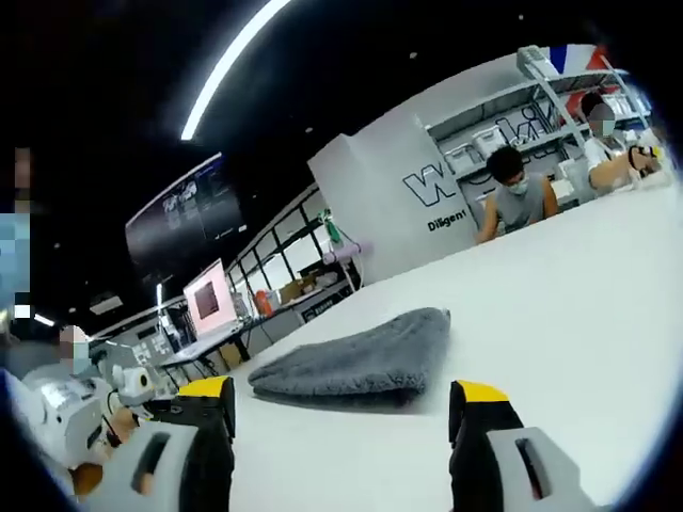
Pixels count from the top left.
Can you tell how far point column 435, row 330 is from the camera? About 28.6 centimeters
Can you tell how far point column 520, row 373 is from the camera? About 15.7 centimeters
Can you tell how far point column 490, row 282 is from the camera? About 42.7 centimeters
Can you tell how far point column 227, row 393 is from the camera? About 8.8 centimeters
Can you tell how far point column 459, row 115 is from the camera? About 155.6 centimeters
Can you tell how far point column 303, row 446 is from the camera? About 20.8 centimeters
